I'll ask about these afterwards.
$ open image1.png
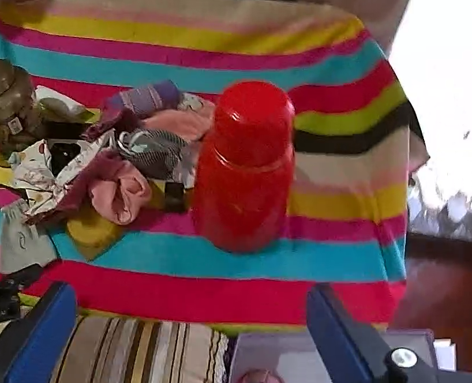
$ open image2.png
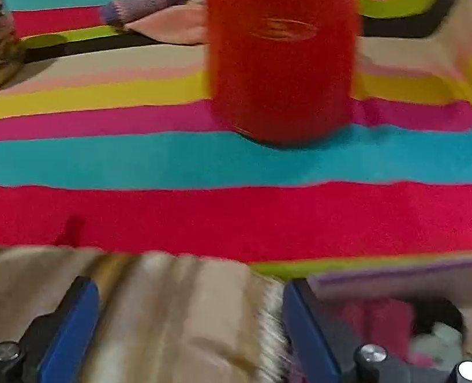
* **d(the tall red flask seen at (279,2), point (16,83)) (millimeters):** 388
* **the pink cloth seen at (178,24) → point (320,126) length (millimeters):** 259
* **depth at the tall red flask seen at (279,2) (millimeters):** 208
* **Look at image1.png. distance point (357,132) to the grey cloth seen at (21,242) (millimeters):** 603
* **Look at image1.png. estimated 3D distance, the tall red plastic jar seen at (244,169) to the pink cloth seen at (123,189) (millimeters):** 204
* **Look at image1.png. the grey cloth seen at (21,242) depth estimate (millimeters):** 475
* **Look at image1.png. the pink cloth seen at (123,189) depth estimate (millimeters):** 496
